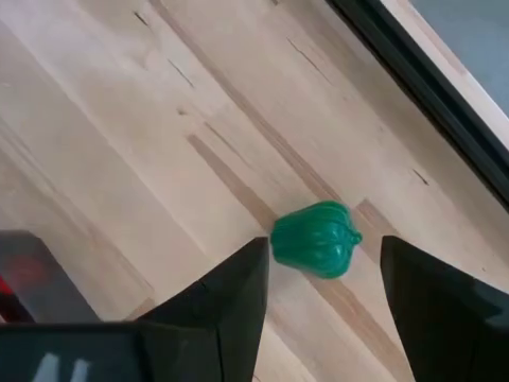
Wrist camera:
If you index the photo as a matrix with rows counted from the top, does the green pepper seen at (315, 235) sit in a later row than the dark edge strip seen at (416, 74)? yes
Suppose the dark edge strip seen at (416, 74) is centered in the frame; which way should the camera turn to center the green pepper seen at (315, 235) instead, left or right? left
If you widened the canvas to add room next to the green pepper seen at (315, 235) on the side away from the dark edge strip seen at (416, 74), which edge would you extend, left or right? left
